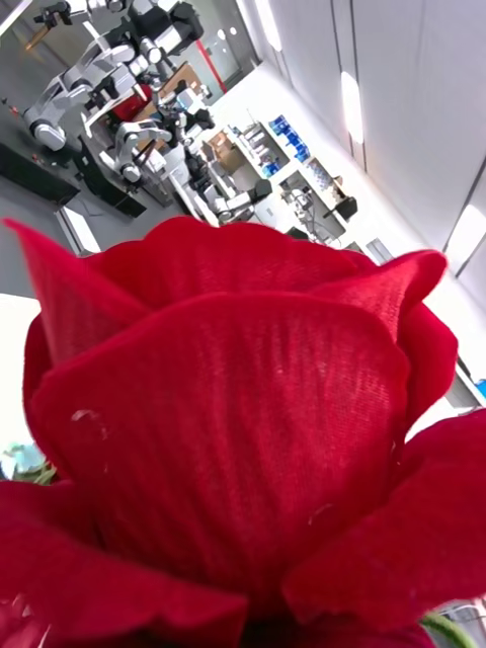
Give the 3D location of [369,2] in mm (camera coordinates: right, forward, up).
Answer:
(1121, 3438, 2823)

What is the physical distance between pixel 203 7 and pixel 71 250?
16.550 feet

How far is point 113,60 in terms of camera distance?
7.386ft

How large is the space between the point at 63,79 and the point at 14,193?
743 mm

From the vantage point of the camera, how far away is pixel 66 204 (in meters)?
2.799

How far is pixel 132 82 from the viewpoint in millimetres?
2359

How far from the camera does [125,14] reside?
2308 mm

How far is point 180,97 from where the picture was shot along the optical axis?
3409 mm

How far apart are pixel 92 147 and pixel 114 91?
1.516 metres

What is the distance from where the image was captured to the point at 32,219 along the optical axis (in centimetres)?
227.9

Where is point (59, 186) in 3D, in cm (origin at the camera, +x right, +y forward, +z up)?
(-115.7, 251.3, 87.8)

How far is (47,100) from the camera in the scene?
7.643 feet

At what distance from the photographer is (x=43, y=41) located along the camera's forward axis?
4.855 meters

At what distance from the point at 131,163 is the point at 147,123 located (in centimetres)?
51.0

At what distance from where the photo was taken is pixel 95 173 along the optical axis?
341.0cm

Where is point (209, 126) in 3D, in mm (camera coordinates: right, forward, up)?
(-283, 3517, 1768)
